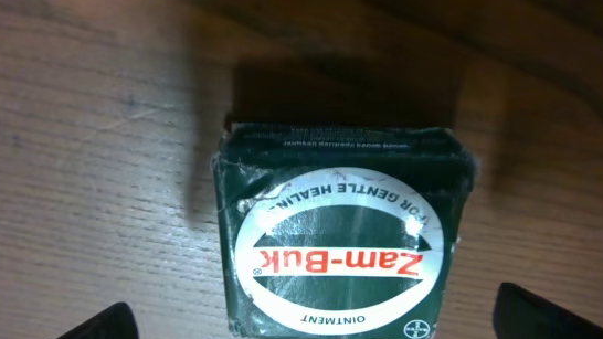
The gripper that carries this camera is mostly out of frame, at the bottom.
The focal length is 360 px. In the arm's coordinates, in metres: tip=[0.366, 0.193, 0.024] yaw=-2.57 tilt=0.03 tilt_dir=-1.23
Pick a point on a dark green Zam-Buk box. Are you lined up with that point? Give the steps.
Dark green Zam-Buk box: at (341, 197)
Going straight down, the gripper lands at: (304, 306)
Gap right in the picture ~ 0.009 m
Gap up in the picture ~ 0.035 m
Picture right, in the arm's axes = (cos(yaw), sin(yaw)) = (cos(-2.57), sin(-2.57)) = (-0.841, -0.541)
Picture up, in the arm's axes = (-sin(yaw), cos(yaw)) = (0.541, -0.841)
Move = gap right * picture right + gap up * picture up = 0.009 * (-0.841, -0.541) + 0.035 * (0.541, -0.841) = (0.011, -0.034) m
New position = tip + move = (0.366, 0.193) + (0.011, -0.034) = (0.377, 0.159) m
Distance to move = sqrt(0.011**2 + (-0.034)**2) = 0.036 m
Lined up (within 0.02 m)? 0.036 >= 0.02, so no
